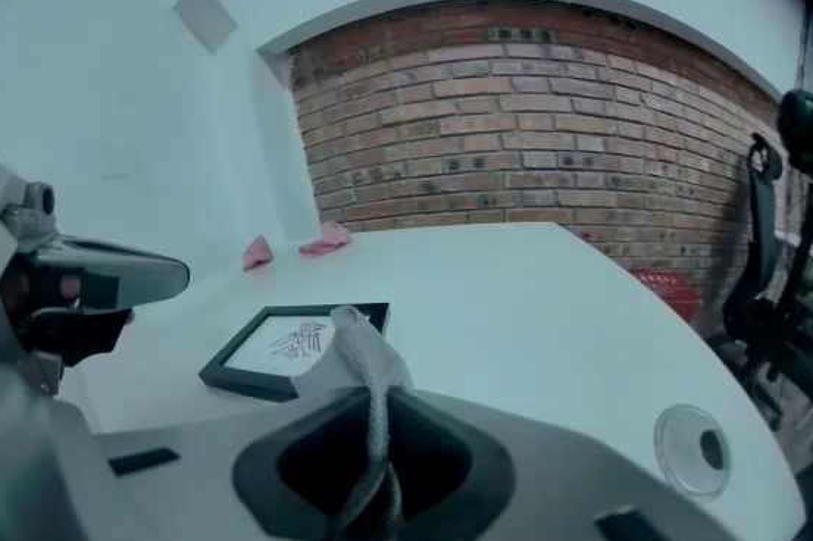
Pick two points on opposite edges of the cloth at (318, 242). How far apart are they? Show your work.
Actual size ≈ 12.1 cm
Endpoints: (299, 252), (345, 229)
Size in the image = √((345 − 299)² + (252 − 229)²) = 51 px
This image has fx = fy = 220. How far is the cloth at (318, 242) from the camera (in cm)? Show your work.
Distance from the camera = focal length × actual size ÷ size in the image = 220 × 12.1 ÷ 51 = 52.2 cm
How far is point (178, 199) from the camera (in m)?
0.451
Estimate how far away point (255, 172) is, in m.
0.586
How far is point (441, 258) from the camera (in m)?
0.329
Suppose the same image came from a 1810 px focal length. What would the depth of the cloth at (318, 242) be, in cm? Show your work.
Distance from the camera = focal length × actual size ÷ size in the image = 1810 × 12.1 ÷ 51 = 429.4 cm
